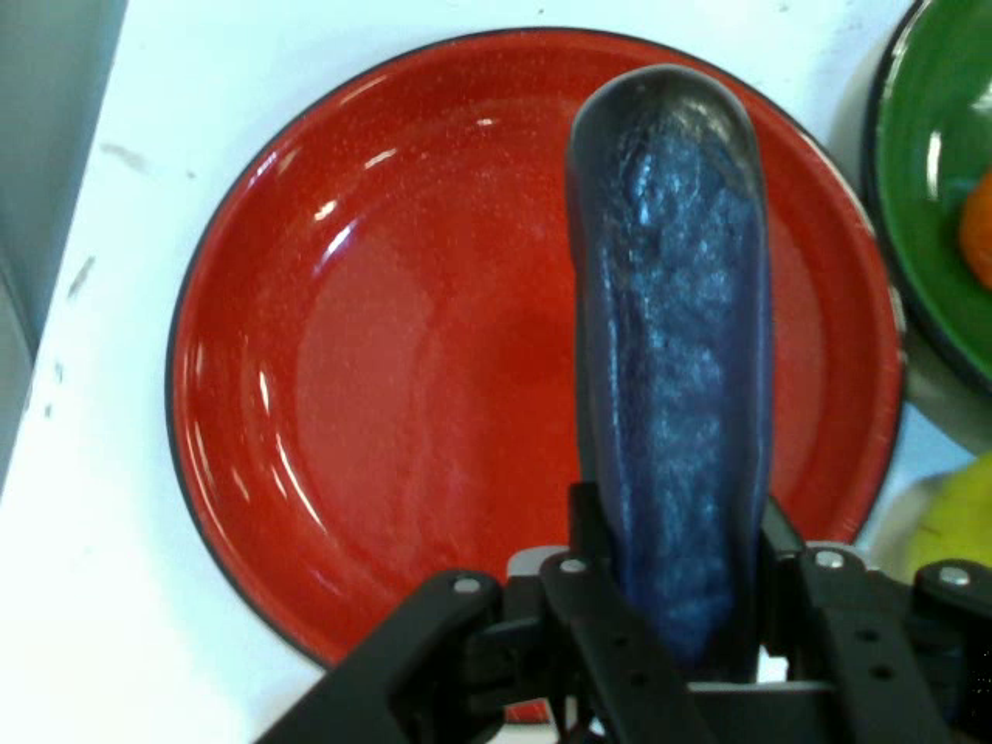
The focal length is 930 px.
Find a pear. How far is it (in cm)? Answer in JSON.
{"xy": [955, 521], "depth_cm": 27.2}
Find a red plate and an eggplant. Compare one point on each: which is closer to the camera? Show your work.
Red plate: at (388, 358), depth ≈ 34.6 cm
Eggplant: at (675, 358), depth ≈ 15.3 cm
Compare the depths: 15.3 < 34.6
Closer: eggplant
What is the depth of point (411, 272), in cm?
35.3
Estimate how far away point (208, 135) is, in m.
0.382
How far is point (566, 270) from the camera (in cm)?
34.8
